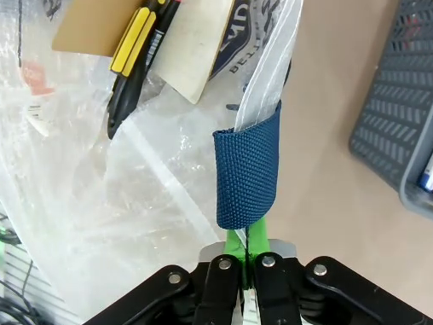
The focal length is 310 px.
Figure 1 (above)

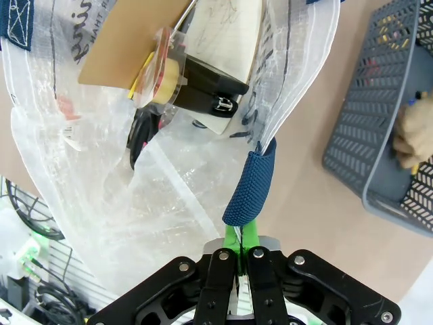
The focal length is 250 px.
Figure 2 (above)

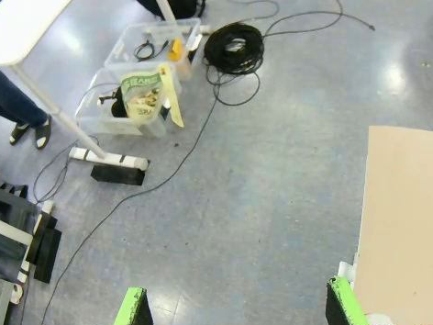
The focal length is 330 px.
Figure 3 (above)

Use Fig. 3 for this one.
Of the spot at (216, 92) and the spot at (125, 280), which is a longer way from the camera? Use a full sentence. Between the spot at (216, 92) and the spot at (125, 280), the object deeper in the scene is the spot at (216, 92).
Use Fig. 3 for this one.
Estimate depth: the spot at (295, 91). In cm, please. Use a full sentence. The range from the camera to the spot at (295, 91) is 158.6 centimetres.
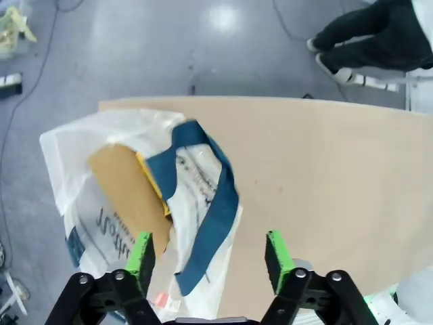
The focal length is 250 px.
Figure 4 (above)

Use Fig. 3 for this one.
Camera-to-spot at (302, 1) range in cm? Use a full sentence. The distance from the camera to the spot at (302, 1) is 190.9 centimetres.
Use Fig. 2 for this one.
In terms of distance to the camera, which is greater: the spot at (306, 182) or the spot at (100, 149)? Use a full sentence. For the spot at (306, 182) versus the spot at (100, 149), the deeper object is the spot at (306, 182).
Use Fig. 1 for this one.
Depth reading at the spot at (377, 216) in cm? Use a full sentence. The range from the camera to the spot at (377, 216) is 34.9 centimetres.
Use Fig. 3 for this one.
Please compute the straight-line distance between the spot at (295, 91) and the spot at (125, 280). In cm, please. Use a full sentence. A string stretched from the spot at (295, 91) to the spot at (125, 280) would measure 120.0 centimetres.
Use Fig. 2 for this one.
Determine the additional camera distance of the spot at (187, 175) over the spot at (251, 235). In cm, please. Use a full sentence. The depth gap between the spot at (251, 235) and the farther spot at (187, 175) is 18.1 centimetres.
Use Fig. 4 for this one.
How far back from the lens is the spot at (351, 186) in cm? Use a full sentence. The camera's distance to the spot at (351, 186) comes out to 54.2 centimetres.
